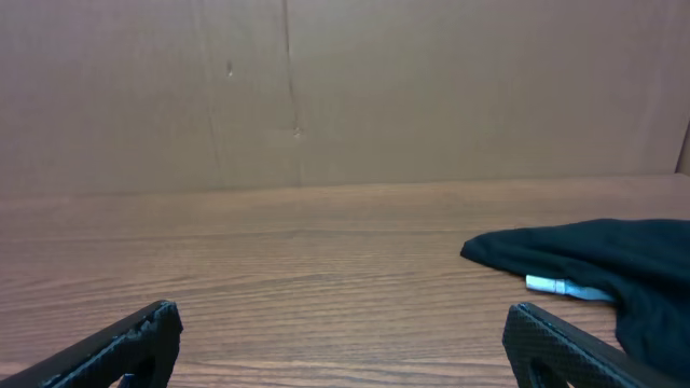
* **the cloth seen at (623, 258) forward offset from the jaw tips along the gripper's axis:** 21.0 cm
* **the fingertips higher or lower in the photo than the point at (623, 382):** higher
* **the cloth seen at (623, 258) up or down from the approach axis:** down
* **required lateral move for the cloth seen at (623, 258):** right
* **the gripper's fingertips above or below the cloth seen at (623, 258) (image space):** below
